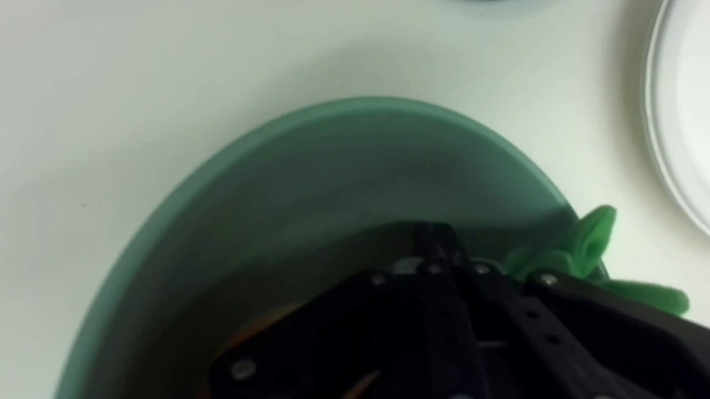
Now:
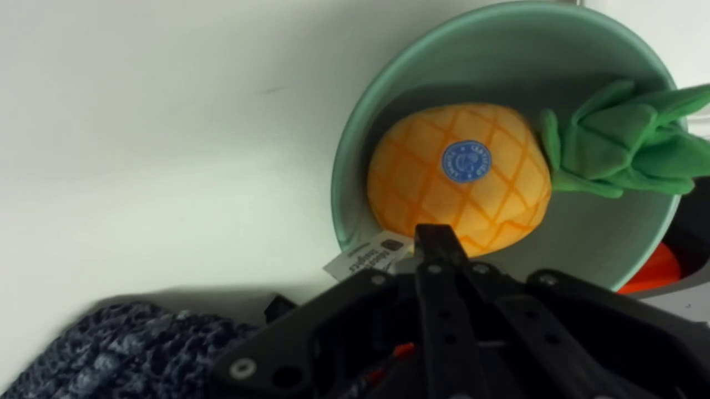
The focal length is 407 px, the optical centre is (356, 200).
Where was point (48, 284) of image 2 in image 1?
out of view
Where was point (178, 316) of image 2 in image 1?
out of view
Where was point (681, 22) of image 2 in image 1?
out of view
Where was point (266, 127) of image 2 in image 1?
hidden
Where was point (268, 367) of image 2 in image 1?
on the gripper
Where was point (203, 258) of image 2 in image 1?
out of view
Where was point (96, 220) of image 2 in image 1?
out of view
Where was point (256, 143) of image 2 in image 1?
hidden
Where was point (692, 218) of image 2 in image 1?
out of view
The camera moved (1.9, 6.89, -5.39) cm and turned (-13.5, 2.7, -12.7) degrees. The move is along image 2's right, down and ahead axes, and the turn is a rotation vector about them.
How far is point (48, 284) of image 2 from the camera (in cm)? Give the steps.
In image 1: out of view, so can't triangulate
Estimated depth ~ 29.4 cm
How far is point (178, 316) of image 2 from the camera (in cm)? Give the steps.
In image 1: out of view, so can't triangulate
Estimated depth ~ 28.0 cm
